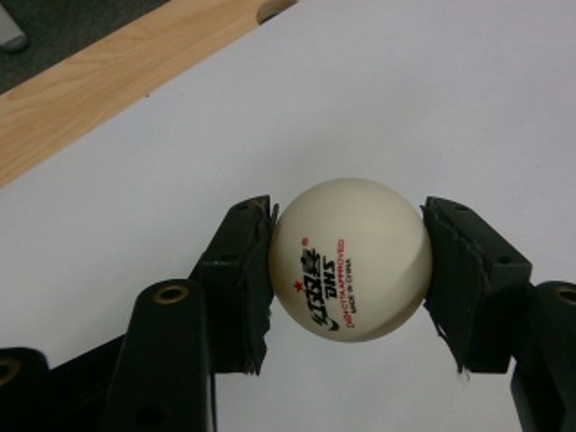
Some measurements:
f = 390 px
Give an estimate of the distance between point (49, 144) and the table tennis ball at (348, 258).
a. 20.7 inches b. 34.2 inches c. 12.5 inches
c. 12.5 inches
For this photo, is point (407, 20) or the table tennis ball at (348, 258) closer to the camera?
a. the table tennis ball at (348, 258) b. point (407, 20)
a. the table tennis ball at (348, 258)
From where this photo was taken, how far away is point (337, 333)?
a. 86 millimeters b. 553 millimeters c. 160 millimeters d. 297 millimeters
a. 86 millimeters
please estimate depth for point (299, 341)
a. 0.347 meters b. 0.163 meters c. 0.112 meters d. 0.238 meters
d. 0.238 meters
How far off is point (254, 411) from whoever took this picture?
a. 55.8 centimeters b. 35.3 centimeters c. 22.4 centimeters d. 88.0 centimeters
c. 22.4 centimeters
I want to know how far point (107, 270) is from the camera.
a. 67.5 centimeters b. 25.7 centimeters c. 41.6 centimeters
b. 25.7 centimeters
